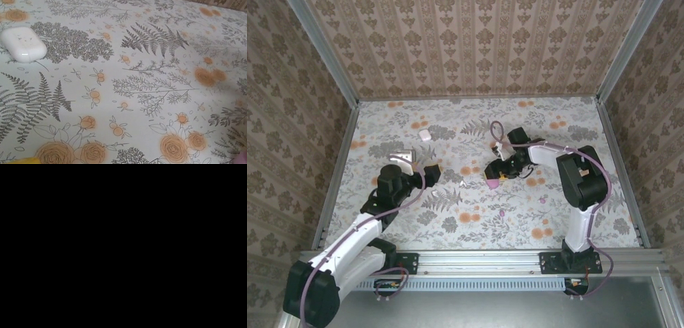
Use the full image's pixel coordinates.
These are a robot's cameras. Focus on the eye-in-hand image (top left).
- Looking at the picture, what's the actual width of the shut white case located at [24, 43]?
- approximately 1.8 in
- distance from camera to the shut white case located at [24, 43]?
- approximately 11.3 in
